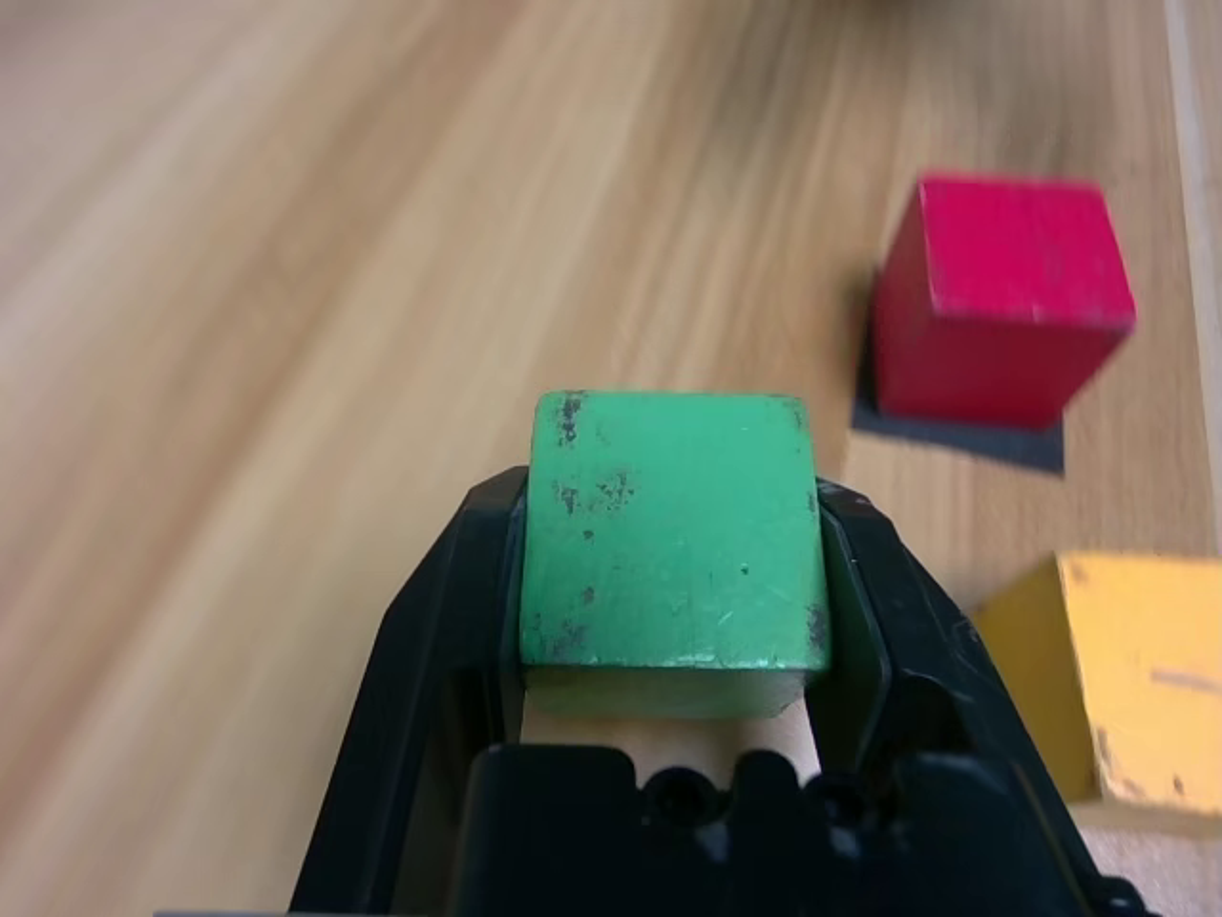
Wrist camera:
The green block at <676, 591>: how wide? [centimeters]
3.8 cm
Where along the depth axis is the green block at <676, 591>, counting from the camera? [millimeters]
95 mm
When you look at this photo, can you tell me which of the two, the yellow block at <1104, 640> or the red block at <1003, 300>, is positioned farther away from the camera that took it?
the red block
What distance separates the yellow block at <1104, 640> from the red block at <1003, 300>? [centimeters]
6.7 cm
